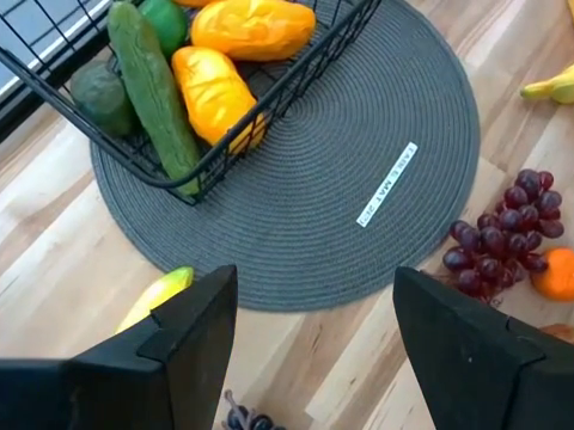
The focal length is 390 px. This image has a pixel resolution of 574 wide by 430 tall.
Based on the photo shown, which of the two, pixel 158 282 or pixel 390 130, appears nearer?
pixel 158 282

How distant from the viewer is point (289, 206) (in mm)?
346

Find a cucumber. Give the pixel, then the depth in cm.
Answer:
(153,87), 32.1 cm

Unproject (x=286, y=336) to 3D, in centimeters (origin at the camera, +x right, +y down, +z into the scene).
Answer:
(-0.1, 9.9, 31.4)

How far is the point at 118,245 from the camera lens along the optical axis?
333 millimetres

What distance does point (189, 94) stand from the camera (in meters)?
0.330

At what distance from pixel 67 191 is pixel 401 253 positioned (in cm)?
30.1

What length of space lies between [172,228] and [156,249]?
0.022 m

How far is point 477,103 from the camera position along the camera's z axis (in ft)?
1.256

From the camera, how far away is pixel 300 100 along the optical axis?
378 millimetres

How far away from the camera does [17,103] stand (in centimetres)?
35.2

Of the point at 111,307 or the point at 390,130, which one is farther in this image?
the point at 390,130

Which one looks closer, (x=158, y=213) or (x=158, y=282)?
(x=158, y=282)

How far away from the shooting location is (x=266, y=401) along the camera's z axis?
299mm

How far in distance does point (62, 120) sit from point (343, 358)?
337 mm

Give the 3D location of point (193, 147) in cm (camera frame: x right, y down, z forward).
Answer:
(-8.1, -5.8, 33.4)

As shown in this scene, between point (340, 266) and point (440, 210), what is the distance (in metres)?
0.106

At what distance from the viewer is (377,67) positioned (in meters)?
0.392
